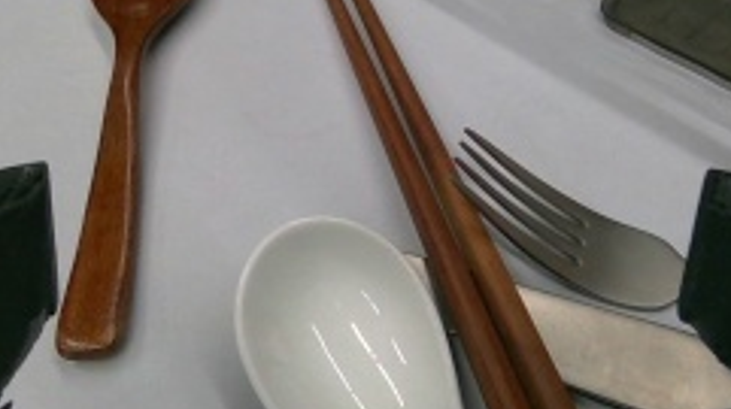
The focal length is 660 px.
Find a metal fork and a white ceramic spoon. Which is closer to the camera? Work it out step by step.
Metal fork: at (614, 262), depth: about 15.9 cm
White ceramic spoon: at (341, 343), depth: about 13.6 cm
Depths: 13.6 < 15.9
Answer: white ceramic spoon
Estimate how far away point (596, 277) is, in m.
0.156
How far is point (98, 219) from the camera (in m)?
0.176
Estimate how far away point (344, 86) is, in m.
0.210
